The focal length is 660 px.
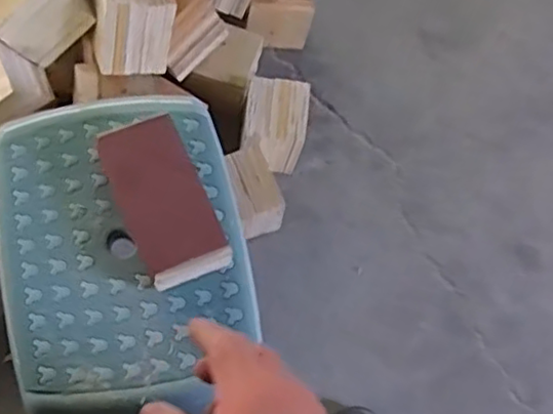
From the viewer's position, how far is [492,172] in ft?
3.355

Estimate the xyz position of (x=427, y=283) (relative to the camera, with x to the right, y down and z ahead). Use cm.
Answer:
(20.3, 10.8, 94.0)

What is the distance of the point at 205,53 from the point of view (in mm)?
926

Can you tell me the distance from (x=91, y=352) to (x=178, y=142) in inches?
7.86

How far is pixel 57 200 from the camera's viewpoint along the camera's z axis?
59.1 cm

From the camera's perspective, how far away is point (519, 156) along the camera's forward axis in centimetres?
103.9

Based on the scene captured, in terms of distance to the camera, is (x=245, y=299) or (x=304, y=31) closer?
(x=245, y=299)

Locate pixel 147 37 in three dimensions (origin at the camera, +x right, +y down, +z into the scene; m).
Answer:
(-0.154, -0.199, 0.791)

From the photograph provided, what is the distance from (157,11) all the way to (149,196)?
11.32 inches

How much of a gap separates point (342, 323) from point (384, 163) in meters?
0.260

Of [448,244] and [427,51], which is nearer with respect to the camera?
[448,244]

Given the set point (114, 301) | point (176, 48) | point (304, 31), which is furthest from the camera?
point (304, 31)

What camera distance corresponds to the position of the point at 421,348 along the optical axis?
35.44 inches

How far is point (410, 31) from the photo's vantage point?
3.718 ft

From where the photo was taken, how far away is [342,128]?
1.033m

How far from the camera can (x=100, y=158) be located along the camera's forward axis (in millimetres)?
613

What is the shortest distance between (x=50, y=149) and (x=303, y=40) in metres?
0.551

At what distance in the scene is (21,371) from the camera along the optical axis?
52.1 centimetres

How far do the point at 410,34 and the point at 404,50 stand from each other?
3.6 cm

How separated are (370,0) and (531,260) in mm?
484

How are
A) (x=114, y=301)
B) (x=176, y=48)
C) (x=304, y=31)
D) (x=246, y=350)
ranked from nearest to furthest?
(x=246, y=350), (x=114, y=301), (x=176, y=48), (x=304, y=31)

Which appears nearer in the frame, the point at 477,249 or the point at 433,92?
the point at 477,249

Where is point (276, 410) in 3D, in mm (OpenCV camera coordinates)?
(0, 104, 331)
